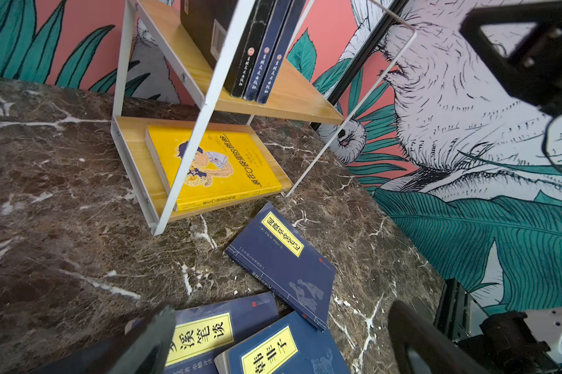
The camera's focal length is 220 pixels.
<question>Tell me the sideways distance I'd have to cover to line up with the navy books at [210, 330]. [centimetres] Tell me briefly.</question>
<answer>Maybe 7.6cm to the left.</answer>
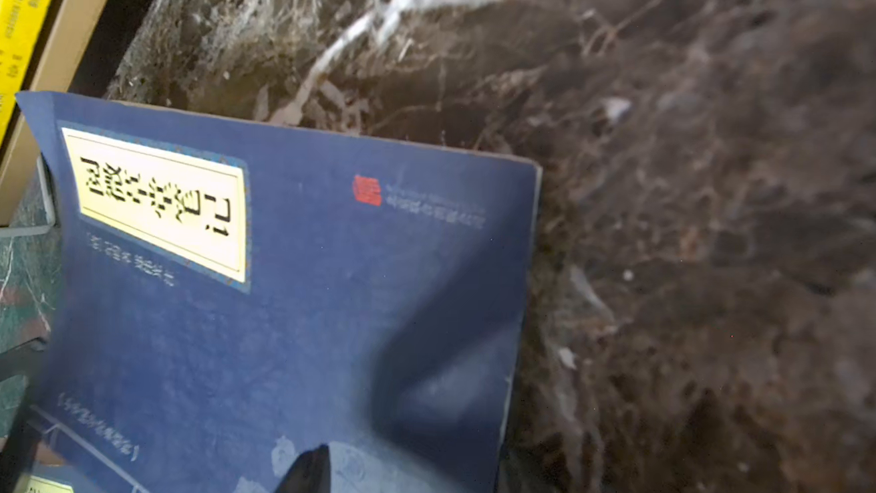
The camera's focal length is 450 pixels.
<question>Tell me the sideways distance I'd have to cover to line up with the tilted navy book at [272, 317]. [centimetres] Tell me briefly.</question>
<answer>Maybe 3.5cm to the left.</answer>
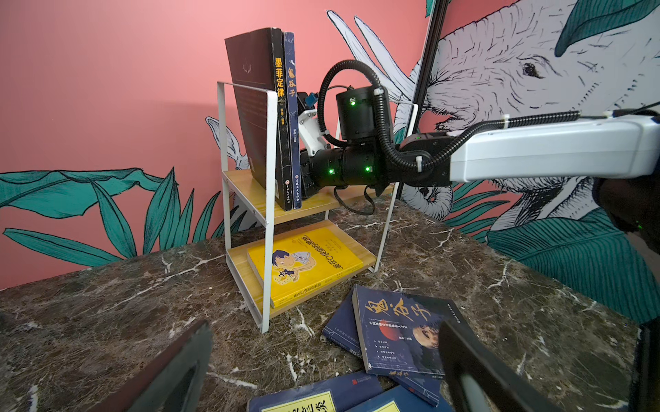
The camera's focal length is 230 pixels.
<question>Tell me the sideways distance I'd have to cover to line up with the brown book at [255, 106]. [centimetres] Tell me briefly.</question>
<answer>Maybe 8.6cm to the left.</answer>
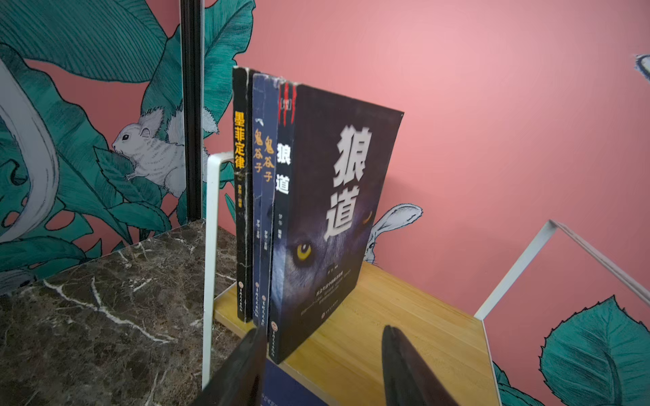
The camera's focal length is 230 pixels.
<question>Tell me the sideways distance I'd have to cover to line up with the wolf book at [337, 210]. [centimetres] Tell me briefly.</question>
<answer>Maybe 1.6cm to the right.</answer>
